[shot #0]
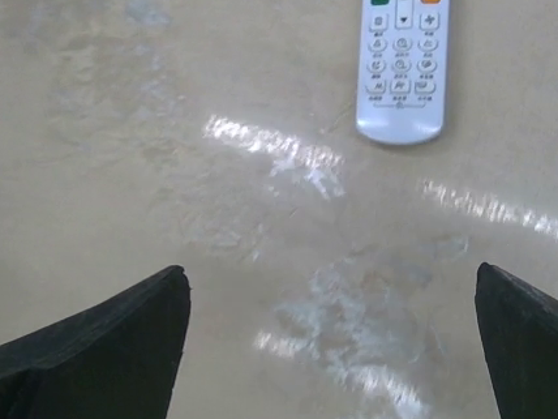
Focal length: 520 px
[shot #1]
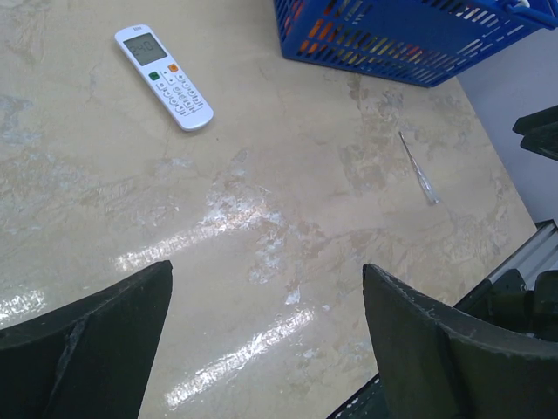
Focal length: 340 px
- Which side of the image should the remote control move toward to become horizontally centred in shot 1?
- right
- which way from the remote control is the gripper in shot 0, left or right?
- left
